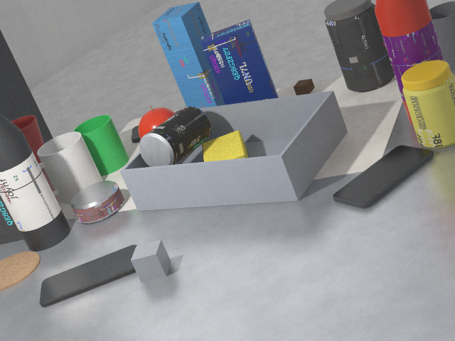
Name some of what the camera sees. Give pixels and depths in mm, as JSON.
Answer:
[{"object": "can", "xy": [97, 202], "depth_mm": 1605}, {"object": "box", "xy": [238, 64], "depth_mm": 1659}]

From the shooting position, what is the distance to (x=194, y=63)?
1.73 metres

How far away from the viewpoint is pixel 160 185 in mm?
1546

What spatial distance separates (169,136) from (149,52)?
322.9 centimetres

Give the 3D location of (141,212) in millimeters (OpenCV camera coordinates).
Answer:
(-139, 68, 1593)

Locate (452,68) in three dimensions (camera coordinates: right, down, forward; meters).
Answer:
(0.374, -0.170, 1.647)

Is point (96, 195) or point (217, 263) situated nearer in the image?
point (217, 263)

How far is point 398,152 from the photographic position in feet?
4.71

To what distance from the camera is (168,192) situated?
154.6cm

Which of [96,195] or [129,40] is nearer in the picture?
[96,195]

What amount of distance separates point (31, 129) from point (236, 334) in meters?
0.88

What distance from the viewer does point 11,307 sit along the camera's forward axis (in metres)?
1.46

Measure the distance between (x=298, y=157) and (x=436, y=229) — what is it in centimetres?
27.5

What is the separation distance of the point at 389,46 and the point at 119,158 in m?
0.56

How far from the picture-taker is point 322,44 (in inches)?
155.59

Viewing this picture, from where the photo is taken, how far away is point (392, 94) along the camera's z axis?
1.64 meters

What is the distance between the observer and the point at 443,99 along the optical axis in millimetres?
1380

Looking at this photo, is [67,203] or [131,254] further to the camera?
[67,203]
